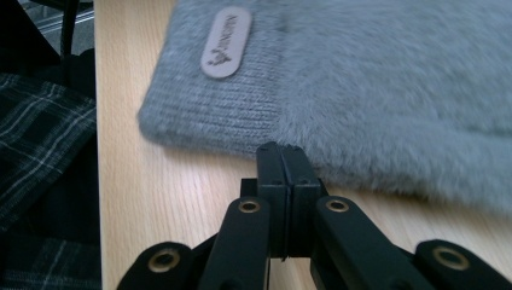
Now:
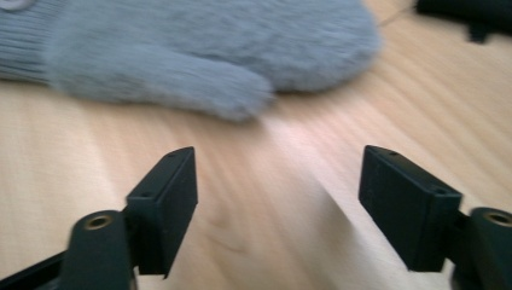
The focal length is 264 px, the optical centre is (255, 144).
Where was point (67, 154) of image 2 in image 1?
hidden
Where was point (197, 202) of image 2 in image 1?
out of view
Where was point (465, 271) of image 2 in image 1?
on the gripper
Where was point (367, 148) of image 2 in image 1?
on the gripper
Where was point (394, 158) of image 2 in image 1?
on the gripper
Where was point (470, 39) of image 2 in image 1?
out of view
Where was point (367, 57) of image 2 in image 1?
out of view
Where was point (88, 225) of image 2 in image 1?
on the gripper
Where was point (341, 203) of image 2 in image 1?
out of view
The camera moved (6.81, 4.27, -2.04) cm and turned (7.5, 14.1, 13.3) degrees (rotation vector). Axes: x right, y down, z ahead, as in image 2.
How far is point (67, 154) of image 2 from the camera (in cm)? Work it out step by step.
Same point in image 1: hidden, so can't triangulate
Depth by eye ≈ 12.7 cm
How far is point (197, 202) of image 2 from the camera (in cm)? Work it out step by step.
Same point in image 1: out of view, so can't triangulate
Depth by eye ≈ 11.1 cm
